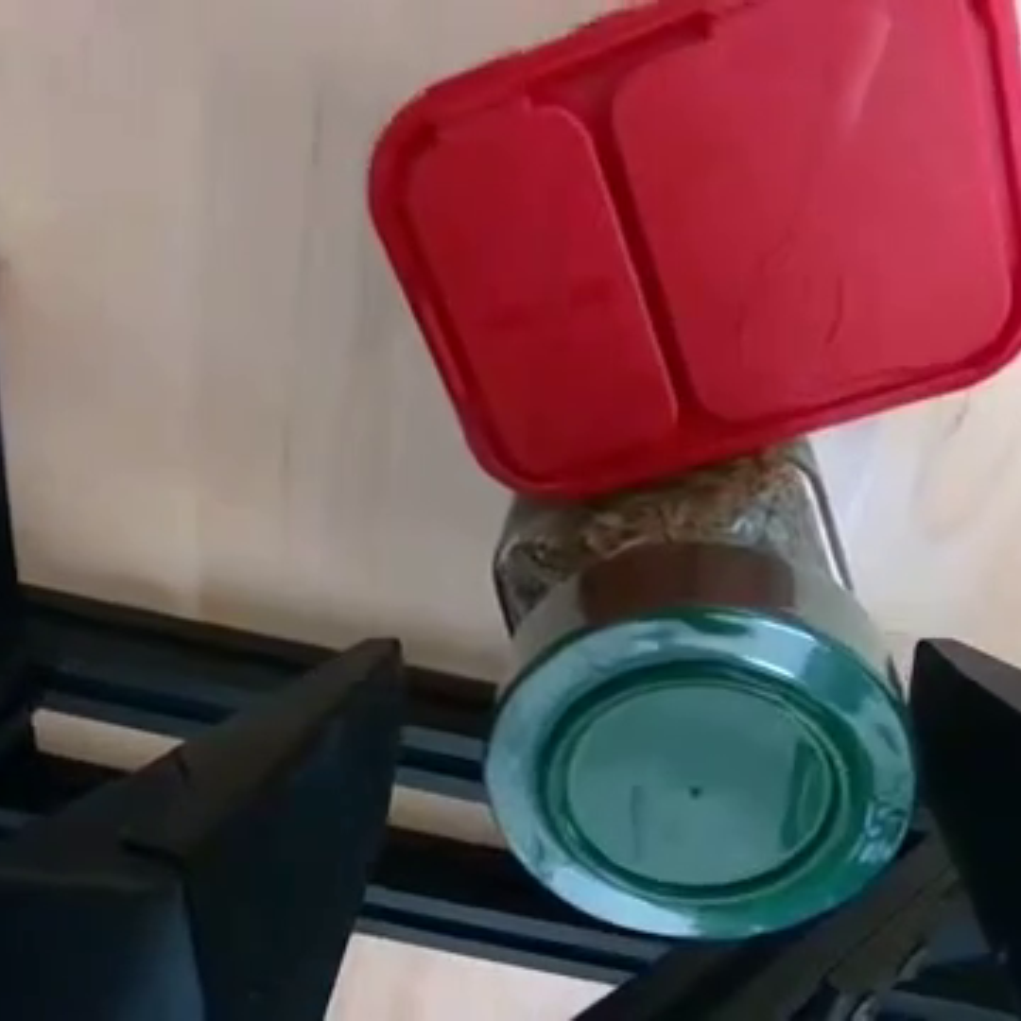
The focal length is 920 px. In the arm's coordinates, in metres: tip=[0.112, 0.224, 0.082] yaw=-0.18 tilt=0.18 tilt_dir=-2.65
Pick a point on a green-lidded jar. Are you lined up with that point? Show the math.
Green-lidded jar: pixel (707, 767)
Where the gripper would land: (656, 668)
Error right in the picture ~ 0.005 m
Error up in the picture ~ 0.004 m
Picture right, in the arm's axes = (cos(yaw), sin(yaw)) = (cos(-0.18), sin(-0.18)) = (0.984, -0.179)
Picture up, in the arm's axes = (-sin(yaw), cos(yaw)) = (0.179, 0.984)
Move = error right * picture right + error up * picture up = 0.005 * (0.984, -0.179) + 0.004 * (0.179, 0.984) = (0.006, 0.003) m
Target = tip + move = (0.112, 0.224) + (0.006, 0.003) = (0.118, 0.227) m
Distance to move = sqrt(0.006**2 + 0.003**2) = 0.007 m
Lined up (within 0.02 m)? 0.007 < 0.02, so yes
